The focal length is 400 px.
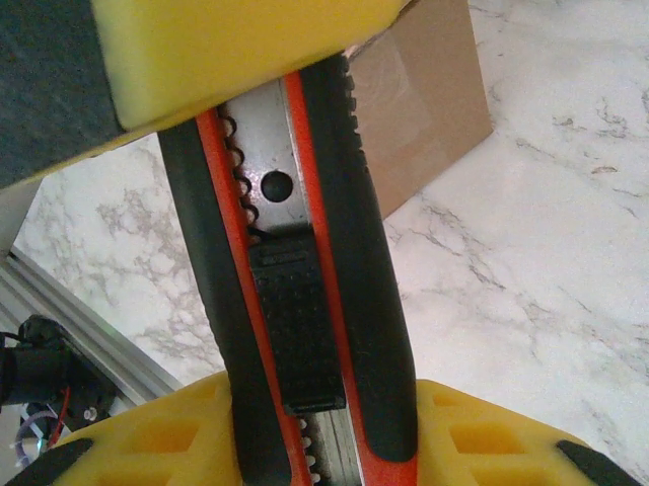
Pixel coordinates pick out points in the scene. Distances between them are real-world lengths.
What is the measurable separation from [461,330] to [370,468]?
238mm

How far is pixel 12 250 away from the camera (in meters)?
0.617

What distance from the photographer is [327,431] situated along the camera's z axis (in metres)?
0.077

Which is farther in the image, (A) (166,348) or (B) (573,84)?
(A) (166,348)

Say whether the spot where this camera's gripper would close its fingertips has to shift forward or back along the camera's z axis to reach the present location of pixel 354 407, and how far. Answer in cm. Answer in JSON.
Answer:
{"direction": "back", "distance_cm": 2.0}

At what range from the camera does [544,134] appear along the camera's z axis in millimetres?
298

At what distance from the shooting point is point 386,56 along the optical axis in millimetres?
194

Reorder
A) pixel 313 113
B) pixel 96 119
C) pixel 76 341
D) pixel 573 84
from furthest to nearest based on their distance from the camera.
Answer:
pixel 76 341
pixel 573 84
pixel 313 113
pixel 96 119

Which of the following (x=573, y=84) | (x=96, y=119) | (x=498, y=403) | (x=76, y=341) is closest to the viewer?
(x=96, y=119)

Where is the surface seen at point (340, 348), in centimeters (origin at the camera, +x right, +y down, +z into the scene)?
(0.3, 1.8, 7.1)

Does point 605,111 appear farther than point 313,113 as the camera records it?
Yes

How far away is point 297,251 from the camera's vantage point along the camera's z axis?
0.218ft

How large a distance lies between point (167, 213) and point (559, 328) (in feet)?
1.331

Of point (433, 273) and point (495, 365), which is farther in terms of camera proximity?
point (433, 273)

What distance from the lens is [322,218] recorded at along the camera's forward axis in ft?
0.216

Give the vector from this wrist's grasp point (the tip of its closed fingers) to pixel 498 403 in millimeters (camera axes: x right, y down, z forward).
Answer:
(120, 73, 181)

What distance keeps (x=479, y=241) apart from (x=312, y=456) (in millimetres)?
258

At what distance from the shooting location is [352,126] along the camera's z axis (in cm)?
6.5

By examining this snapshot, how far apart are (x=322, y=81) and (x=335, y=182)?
1.6cm

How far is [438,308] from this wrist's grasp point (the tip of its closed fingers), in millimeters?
230

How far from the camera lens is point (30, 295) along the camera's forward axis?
21.96 inches

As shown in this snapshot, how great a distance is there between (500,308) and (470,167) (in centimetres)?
11.3

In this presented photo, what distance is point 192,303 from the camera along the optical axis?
0.418 metres

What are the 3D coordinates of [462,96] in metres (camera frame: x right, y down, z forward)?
(0.089, -0.096, 0.254)

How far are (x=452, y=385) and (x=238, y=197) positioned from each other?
270 mm

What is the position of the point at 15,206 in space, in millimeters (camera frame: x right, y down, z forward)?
(-500, -65, 641)

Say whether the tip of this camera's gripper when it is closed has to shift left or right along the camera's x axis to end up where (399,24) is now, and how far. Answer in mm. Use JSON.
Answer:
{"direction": "right", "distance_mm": 34}
